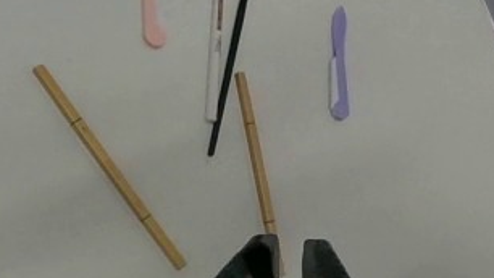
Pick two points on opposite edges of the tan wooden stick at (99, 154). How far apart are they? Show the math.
True span ≈ 15.0 cm
Opposite edges: (36, 67), (182, 267)
Span in the image = √((182 - 36)² + (267 - 67)²) = 248 px
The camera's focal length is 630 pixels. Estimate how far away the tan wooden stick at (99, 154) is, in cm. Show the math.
Depth = focal length × true span / span in the image = 630 × 15.0 / 248 = 38.1 cm
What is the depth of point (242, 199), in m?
0.444
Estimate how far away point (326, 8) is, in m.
0.535
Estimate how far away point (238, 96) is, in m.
0.462
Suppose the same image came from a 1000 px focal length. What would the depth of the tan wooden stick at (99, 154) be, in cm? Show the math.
Depth = focal length × true span / span in the image = 1000 × 15.0 / 248 = 60.5 cm
